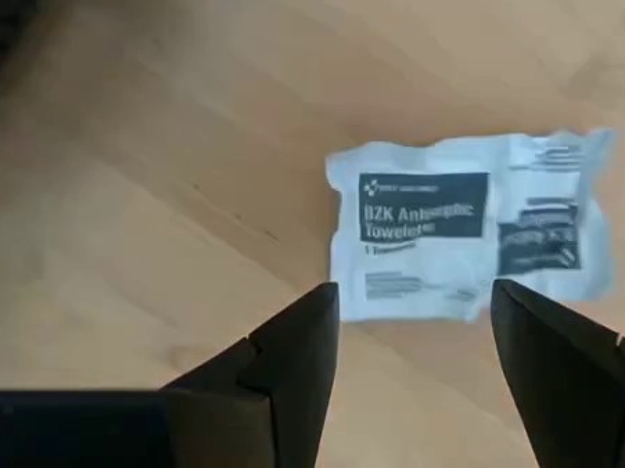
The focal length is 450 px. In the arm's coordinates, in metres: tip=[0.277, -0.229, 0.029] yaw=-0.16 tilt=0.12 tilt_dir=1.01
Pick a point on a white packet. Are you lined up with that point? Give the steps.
White packet: pixel (471, 209)
Spot straight below the gripper: (403, 259)
Error right in the picture ≈ 0.020 m
Error up in the picture ≈ 0.015 m
Picture right, in the arm's axes = (cos(yaw), sin(yaw)) = (cos(-0.16), sin(-0.16)) = (0.987, -0.159)
Picture up, in the arm's axes = (-sin(yaw), cos(yaw)) = (0.159, 0.987)
Move = error right × picture right + error up × picture up = 0.020 × (0.987, -0.159) + 0.015 × (0.159, 0.987) = (0.022, 0.012) m
Goal = tip + move = (0.277, -0.229) + (0.022, 0.012) = (0.299, -0.217) m
Length of the move = √(0.022² + 0.012²) = 0.025 m
Lined up (within 0.02 m)? 0.025 ≥ 0.02, so no
